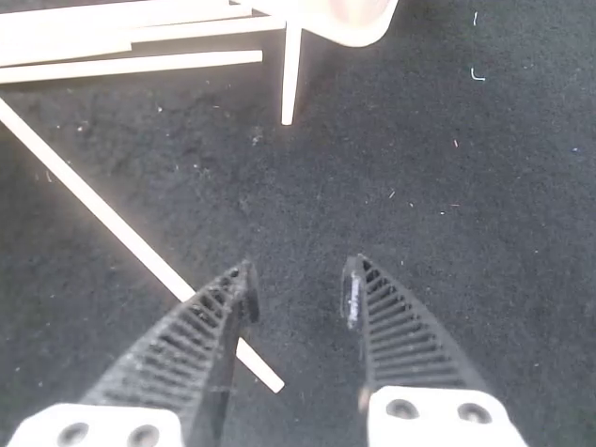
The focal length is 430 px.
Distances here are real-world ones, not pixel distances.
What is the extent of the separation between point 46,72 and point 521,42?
13.0cm

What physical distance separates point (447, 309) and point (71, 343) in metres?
0.082

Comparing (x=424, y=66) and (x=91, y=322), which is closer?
(x=91, y=322)

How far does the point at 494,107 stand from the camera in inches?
4.66

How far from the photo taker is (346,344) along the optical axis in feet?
0.311

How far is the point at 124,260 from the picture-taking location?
3.64 inches

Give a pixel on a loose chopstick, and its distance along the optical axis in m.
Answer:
[111, 218], 0.094 m

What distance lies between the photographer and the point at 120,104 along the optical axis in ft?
0.335

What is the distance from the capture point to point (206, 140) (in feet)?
0.337

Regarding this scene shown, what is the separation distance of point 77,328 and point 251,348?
3.6 centimetres

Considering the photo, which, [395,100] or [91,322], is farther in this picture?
[395,100]

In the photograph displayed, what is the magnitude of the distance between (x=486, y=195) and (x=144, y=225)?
8.5 centimetres

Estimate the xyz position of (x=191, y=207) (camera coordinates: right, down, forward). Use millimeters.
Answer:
(-25, -4, 98)

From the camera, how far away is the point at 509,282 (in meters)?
0.105

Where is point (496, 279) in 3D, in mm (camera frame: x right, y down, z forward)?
(48, 14, 105)

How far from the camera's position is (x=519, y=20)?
128mm

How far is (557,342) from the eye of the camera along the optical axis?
0.339ft
